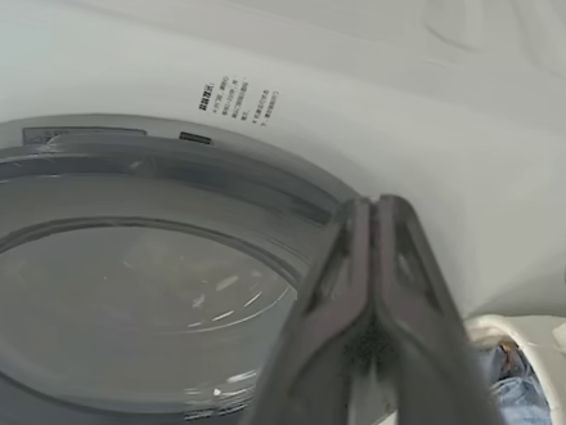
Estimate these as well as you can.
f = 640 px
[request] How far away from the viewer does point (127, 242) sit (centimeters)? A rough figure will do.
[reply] 58 centimetres
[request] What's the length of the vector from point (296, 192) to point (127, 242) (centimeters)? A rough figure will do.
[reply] 21 centimetres
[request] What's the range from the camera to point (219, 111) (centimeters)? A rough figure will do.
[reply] 43 centimetres
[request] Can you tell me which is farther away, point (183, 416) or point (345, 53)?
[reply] Point (183, 416)
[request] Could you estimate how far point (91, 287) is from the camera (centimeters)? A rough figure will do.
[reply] 62 centimetres
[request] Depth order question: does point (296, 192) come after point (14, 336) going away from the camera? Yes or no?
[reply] No
